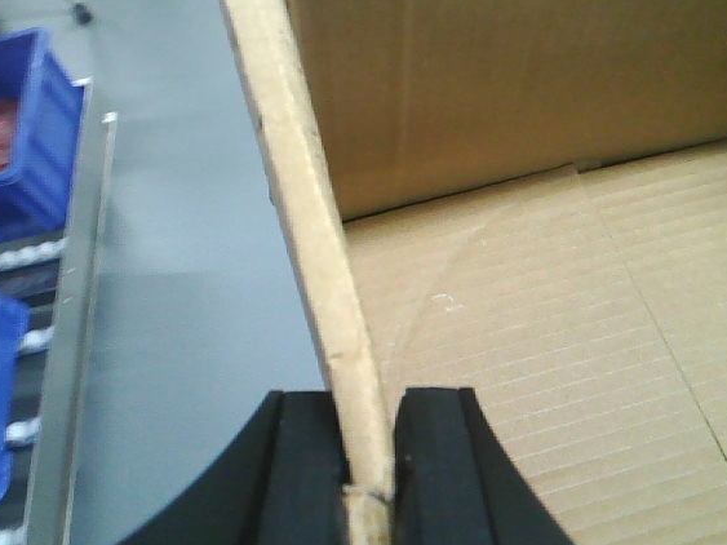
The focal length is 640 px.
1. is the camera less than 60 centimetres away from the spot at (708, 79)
Yes.
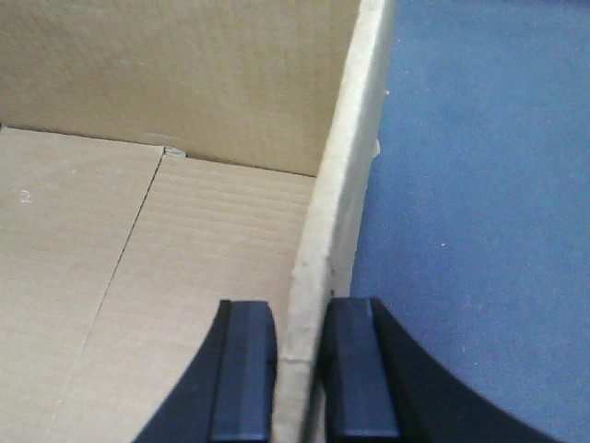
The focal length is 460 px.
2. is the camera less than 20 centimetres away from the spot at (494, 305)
No.
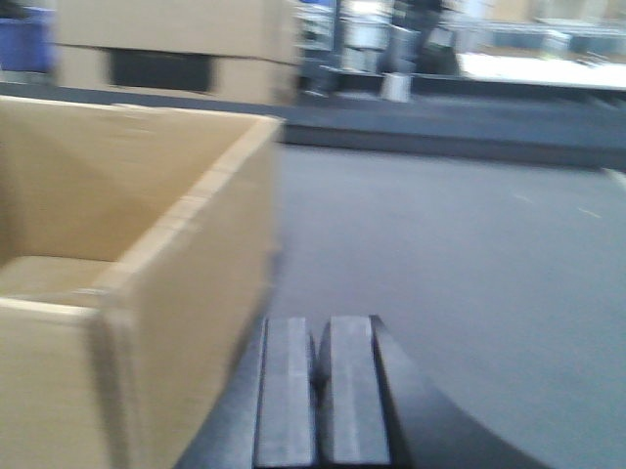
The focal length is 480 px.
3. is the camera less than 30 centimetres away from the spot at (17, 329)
Yes.
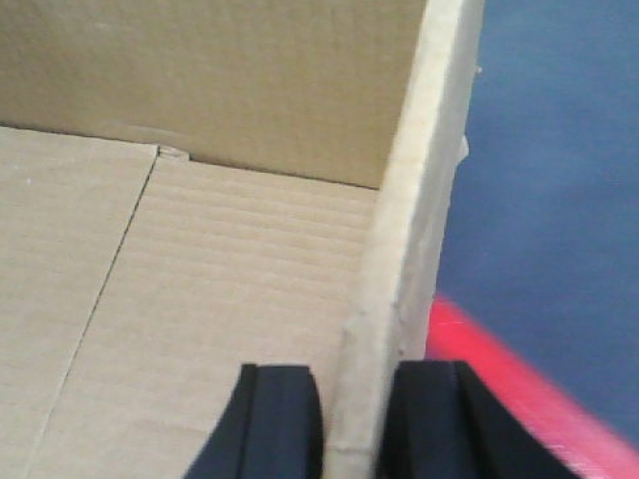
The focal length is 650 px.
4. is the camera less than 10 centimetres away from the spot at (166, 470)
No.
